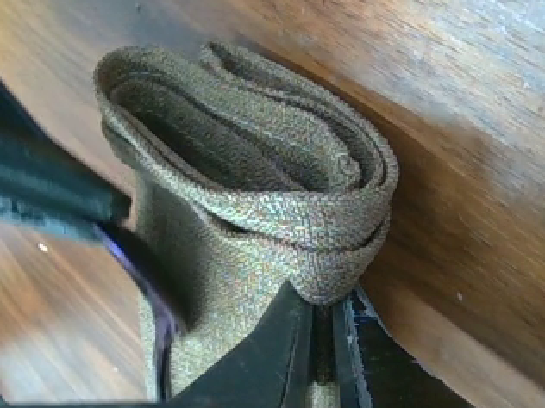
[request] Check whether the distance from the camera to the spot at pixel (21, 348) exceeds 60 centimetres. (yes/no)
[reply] no
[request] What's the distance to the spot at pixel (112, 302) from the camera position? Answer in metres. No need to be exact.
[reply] From the viewpoint of this photo, the spot at pixel (112, 302) is 0.29 metres away.
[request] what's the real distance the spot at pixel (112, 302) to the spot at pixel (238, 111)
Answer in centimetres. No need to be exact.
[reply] The vector from the spot at pixel (112, 302) to the spot at pixel (238, 111) has a length of 16 centimetres.
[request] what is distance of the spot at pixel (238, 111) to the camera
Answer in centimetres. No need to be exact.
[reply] Looking through the camera, the spot at pixel (238, 111) is about 15 centimetres away.
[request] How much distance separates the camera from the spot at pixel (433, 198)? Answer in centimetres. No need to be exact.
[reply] In camera coordinates, the spot at pixel (433, 198) has a depth of 14 centimetres.
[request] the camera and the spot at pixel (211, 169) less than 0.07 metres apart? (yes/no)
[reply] no
